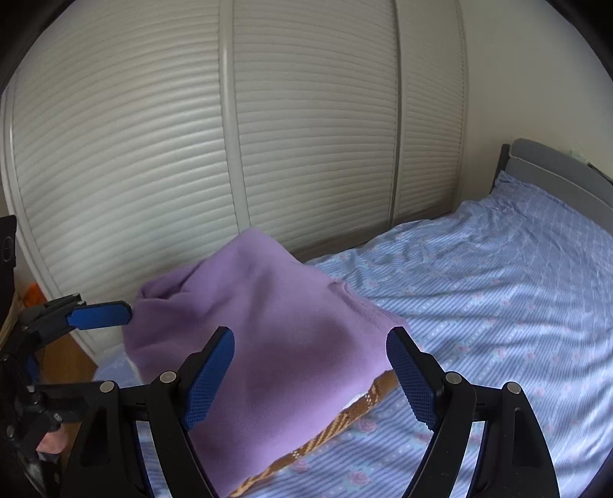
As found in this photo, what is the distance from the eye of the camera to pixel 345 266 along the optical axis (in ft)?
1.52

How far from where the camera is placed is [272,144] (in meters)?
0.75

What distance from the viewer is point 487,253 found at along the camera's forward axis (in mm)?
455

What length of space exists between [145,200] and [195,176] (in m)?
0.18

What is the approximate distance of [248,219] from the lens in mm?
833

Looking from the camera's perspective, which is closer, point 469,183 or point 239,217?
point 239,217

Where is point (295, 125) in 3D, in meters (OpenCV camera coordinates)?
(-0.054, -0.506, 0.763)

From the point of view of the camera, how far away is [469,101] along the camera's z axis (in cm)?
120.0

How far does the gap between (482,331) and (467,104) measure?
192.0 cm

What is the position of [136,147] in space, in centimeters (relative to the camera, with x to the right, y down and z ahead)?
(-51.3, -34.4, 49.5)

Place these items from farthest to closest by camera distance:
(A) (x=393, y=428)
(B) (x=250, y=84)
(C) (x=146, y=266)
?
(C) (x=146, y=266), (B) (x=250, y=84), (A) (x=393, y=428)

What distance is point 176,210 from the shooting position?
66.7 cm

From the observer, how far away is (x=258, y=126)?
68.9cm

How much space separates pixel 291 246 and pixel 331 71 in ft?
2.56

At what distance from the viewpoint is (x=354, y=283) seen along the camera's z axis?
41.2cm

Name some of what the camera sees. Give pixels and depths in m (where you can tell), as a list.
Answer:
- bed [498, 307]: 0.309 m
- brown patterned garment [345, 418]

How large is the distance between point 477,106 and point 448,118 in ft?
1.27

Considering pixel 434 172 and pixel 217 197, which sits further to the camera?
pixel 434 172
